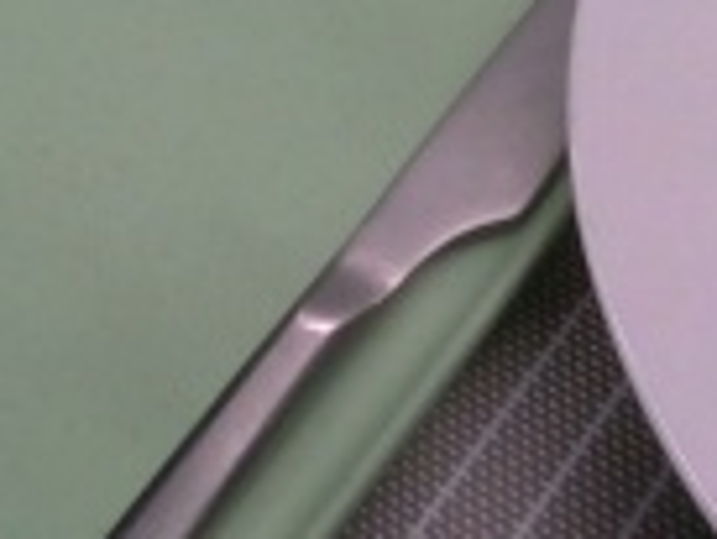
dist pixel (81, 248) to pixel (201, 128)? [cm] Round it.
About 3 cm
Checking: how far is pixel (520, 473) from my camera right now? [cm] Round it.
About 17 cm
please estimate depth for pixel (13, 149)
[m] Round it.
About 0.21 m
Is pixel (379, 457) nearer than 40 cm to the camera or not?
Yes
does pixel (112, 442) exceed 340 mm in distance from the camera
No
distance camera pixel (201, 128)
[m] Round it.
About 0.21 m
